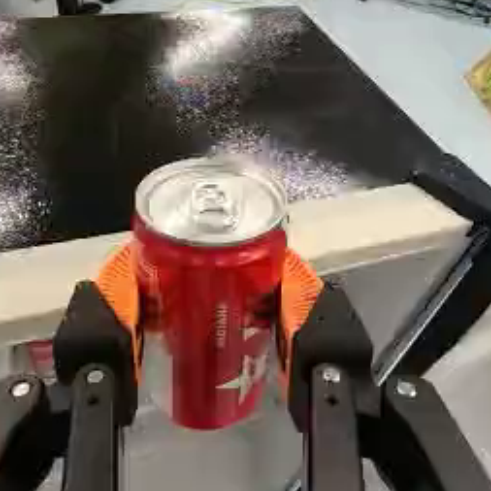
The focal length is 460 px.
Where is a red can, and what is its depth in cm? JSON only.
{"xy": [212, 311], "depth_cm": 17.0}
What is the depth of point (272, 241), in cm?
16.9
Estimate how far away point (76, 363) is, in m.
0.135
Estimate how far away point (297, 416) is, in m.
0.135
